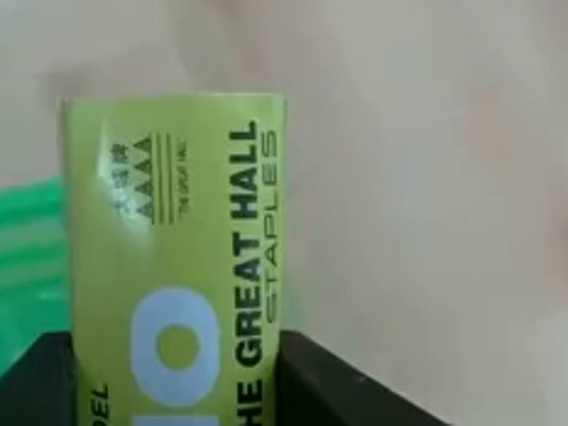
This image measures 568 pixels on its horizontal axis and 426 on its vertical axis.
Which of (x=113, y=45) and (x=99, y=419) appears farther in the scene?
(x=113, y=45)

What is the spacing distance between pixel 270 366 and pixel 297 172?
14.6 cm

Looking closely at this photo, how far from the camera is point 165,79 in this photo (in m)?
0.24

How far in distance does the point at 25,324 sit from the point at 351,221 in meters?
0.10

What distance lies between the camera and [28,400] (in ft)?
0.26

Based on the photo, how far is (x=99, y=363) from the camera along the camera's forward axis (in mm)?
91

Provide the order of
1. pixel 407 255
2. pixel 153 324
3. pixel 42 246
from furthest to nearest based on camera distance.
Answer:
pixel 407 255, pixel 42 246, pixel 153 324

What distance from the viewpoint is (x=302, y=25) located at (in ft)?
0.81

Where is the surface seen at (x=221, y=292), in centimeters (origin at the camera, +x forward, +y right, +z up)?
(9.1, -0.7, -0.9)

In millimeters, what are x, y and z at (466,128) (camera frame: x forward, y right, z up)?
(245, 50, 24)

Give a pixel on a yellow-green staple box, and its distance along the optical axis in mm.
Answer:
[172,302], 90 mm

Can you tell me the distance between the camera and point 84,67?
0.778 ft

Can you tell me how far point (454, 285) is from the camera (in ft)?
0.78

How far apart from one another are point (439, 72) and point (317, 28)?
3.8 centimetres

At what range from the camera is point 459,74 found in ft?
0.81

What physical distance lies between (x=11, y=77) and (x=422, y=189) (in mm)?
127

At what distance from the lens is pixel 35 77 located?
235 mm

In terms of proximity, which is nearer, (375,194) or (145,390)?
(145,390)
